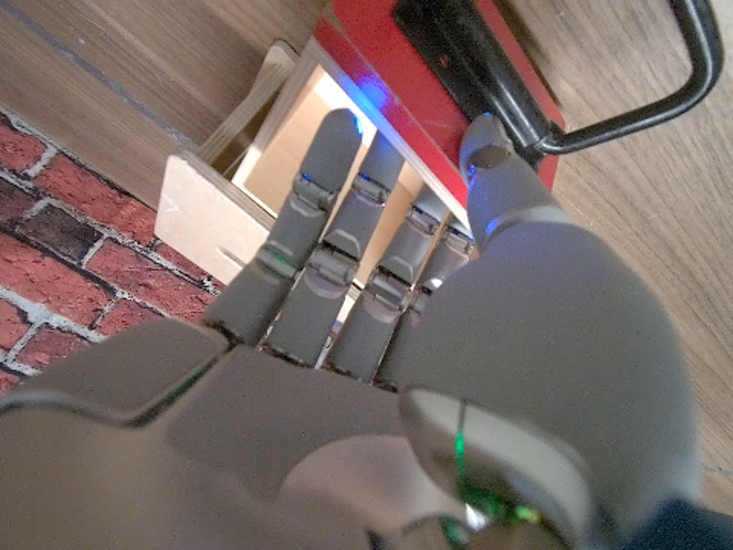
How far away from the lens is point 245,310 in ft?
0.333

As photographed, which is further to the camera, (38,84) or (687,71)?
(38,84)

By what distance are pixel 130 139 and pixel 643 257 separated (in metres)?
0.536

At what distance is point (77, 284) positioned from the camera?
0.529 m

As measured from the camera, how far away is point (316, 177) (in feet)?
0.388

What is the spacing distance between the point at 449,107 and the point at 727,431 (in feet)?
1.591

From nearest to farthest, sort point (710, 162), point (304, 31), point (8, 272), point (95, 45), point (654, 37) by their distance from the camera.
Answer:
point (654, 37), point (710, 162), point (304, 31), point (95, 45), point (8, 272)

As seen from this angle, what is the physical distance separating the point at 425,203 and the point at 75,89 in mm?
457

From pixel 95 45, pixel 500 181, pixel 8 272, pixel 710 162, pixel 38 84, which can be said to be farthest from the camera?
pixel 8 272

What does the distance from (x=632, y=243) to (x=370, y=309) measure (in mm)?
214

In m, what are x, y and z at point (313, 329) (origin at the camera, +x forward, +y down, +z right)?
(0.112, 0.016, -0.017)

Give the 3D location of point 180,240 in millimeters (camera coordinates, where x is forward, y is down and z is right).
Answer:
(279, -25, -146)

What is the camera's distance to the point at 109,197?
0.566 meters

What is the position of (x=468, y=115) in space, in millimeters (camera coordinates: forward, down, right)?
(126, -54, 38)

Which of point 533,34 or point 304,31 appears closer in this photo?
point 533,34

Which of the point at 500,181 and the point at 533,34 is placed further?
the point at 533,34

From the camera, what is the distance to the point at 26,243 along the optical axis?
1.680ft

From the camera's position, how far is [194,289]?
598 mm

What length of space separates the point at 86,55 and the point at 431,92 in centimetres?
38.1

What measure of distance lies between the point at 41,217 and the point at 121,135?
0.213 meters

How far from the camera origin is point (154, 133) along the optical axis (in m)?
0.397

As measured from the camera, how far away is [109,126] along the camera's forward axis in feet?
1.400

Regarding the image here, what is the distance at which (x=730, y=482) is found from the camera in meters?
0.441
